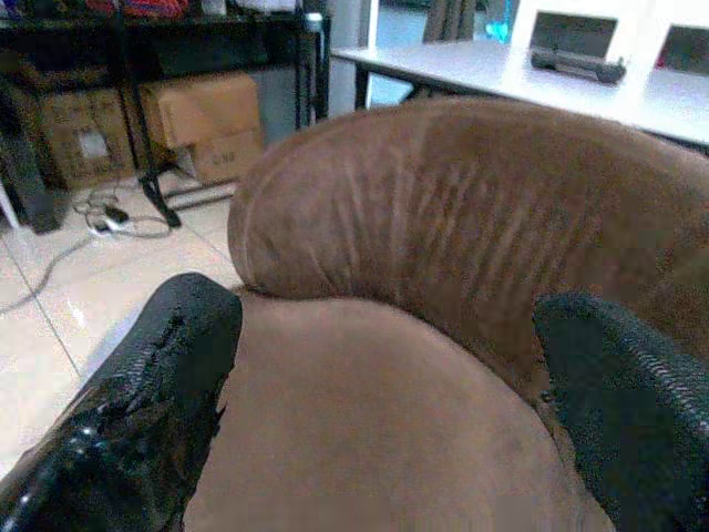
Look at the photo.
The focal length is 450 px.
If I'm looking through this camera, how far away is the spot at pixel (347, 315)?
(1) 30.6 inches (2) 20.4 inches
1
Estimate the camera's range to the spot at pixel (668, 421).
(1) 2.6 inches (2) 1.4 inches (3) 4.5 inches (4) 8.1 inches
1
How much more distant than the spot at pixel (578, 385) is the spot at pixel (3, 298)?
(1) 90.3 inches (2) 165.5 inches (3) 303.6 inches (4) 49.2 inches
4
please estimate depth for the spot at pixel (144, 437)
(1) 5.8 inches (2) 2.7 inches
2
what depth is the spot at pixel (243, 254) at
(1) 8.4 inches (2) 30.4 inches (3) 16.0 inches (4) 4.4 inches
2
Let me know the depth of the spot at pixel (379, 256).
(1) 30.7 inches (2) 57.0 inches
1
